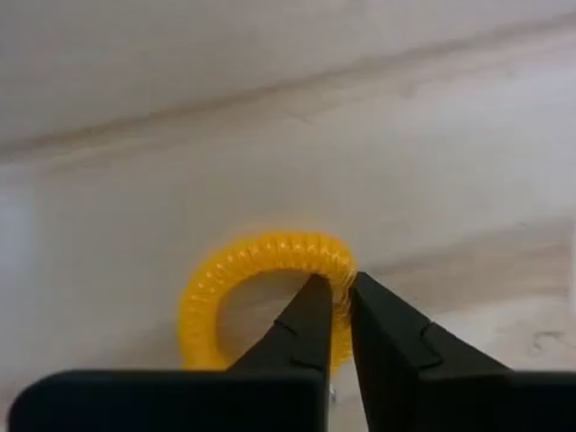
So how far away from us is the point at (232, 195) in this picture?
about 103 millimeters
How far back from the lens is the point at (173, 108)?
about 94 millimeters
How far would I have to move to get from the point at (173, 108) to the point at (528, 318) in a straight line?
about 135 millimeters
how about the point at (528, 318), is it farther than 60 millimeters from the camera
yes
